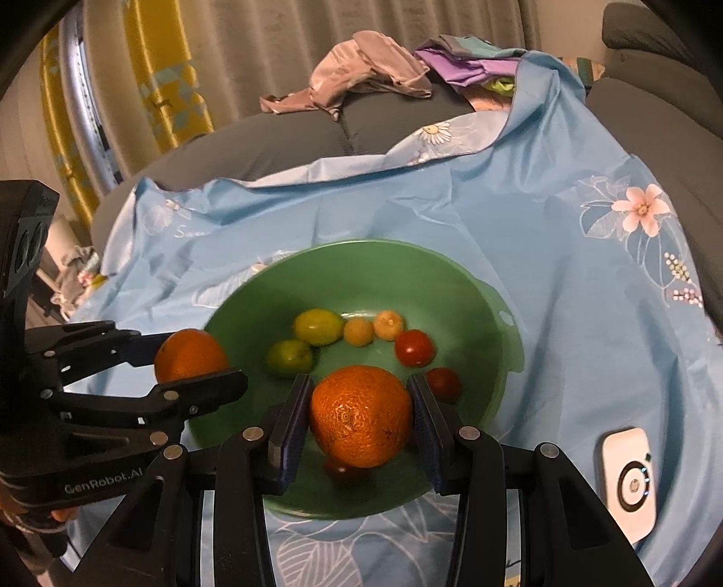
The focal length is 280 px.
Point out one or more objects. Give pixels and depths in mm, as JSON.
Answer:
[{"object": "orange", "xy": [190, 355], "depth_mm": 124}, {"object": "green bowl", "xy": [452, 280], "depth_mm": 191}]

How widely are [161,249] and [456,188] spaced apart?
1.969ft

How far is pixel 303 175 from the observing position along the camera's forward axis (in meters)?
0.488

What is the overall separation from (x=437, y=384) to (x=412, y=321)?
6.8 cm

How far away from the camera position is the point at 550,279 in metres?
0.259

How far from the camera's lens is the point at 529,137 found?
38.0 cm

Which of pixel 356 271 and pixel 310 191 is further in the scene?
pixel 310 191

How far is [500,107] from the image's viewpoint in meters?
0.413

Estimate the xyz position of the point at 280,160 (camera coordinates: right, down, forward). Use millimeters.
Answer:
(-161, -301, 491)

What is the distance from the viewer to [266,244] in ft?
1.350

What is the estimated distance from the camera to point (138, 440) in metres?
0.064

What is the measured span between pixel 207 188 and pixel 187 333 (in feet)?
1.532

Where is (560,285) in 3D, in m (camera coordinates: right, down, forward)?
(0.209, -0.025, 0.235)

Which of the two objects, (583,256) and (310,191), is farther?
(310,191)

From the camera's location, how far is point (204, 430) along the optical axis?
13.8 centimetres

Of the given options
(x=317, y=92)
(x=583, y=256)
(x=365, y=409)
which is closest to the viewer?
(x=365, y=409)

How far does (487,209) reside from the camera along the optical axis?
383mm

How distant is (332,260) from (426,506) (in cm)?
20.6
